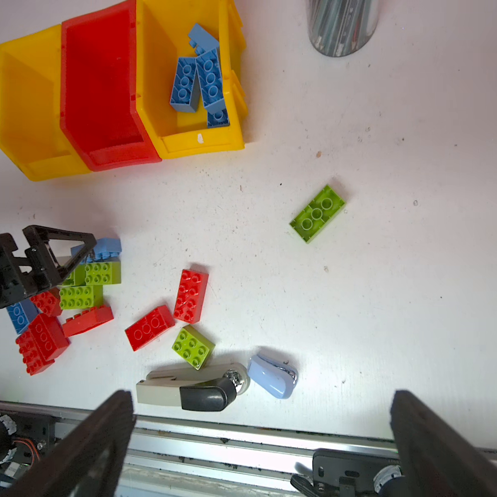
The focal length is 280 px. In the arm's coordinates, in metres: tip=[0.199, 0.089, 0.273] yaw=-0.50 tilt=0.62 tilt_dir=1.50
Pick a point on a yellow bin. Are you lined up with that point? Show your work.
Yellow bin: pixel (181, 137)
Going straight down, the gripper lands at: (317, 308)
Offset right in the image ~ -0.162 m
Offset up in the image ~ 0.205 m
Image right, in the arm's axes = (cos(yaw), sin(yaw)) = (cos(-0.50), sin(-0.50)) = (0.878, -0.479)
Image up, in the arm's axes = (-sin(yaw), cos(yaw)) = (0.479, 0.878)
Move = offset right * image right + offset up * image up = -0.162 * (0.878, -0.479) + 0.205 * (0.479, 0.878) = (-0.044, 0.258) m
New position = tip + move = (0.199, 0.089) + (-0.044, 0.258) = (0.155, 0.347) m
Distance to move = sqrt((-0.044)**2 + 0.258**2) = 0.262 m
Lined up (within 0.02 m)? 0.262 >= 0.02, so no
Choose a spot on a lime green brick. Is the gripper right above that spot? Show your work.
Lime green brick: pixel (101, 271)
Going straight down, the gripper lands at: (317, 308)
Offset right in the image ~ -0.311 m
Offset up in the image ~ 0.044 m
Image right, in the arm's axes = (cos(yaw), sin(yaw)) = (cos(-0.50), sin(-0.50)) = (0.878, -0.479)
Image up, in the arm's axes = (-sin(yaw), cos(yaw)) = (0.479, 0.878)
Move = offset right * image right + offset up * image up = -0.311 * (0.878, -0.479) + 0.044 * (0.479, 0.878) = (-0.252, 0.188) m
New position = tip + move = (0.199, 0.089) + (-0.252, 0.188) = (-0.053, 0.277) m
Distance to move = sqrt((-0.252)**2 + 0.188**2) = 0.314 m
Lined up (within 0.02 m)? 0.314 >= 0.02, so no
